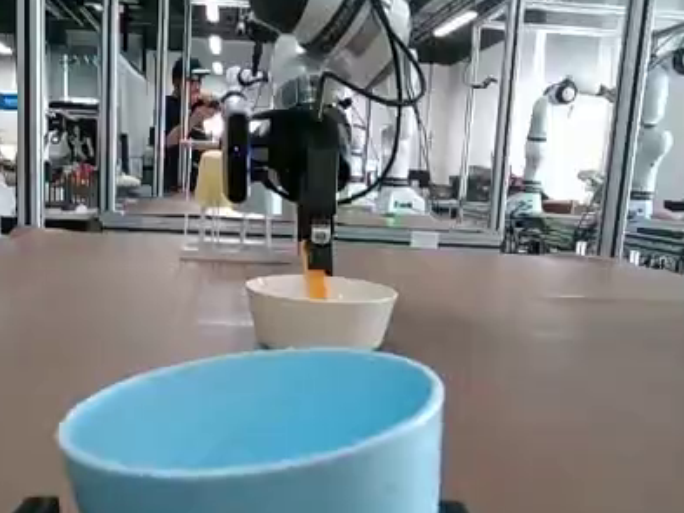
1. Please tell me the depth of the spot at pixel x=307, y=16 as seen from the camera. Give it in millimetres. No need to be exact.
Roughly 631 millimeters
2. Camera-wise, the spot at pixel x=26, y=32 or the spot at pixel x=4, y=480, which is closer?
The spot at pixel x=4, y=480
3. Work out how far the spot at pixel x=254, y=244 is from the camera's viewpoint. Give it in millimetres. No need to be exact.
Roughly 1187 millimeters
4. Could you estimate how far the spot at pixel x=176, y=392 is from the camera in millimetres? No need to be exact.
Roughly 157 millimeters
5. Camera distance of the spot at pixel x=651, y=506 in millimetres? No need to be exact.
Roughly 299 millimeters
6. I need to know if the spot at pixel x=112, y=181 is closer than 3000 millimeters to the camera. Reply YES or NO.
YES
